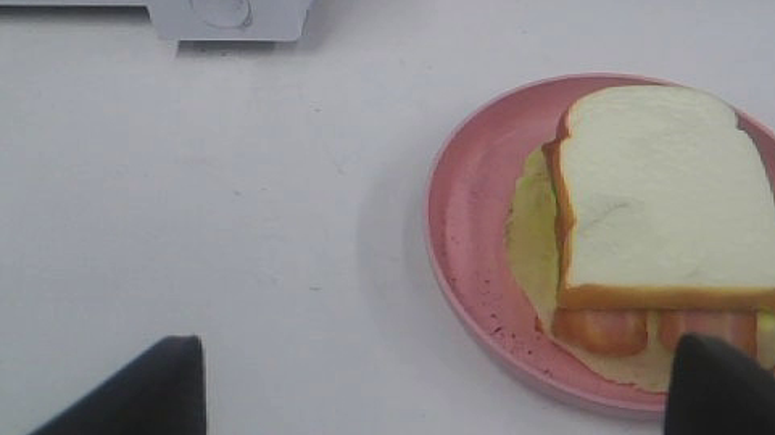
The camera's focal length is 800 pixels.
* **the sandwich at (648, 236) lateral side:** Right.
* **camera range to the pink plate at (479, 160):** 46cm.
* **left or right the pink plate at (479, 160):** Right.
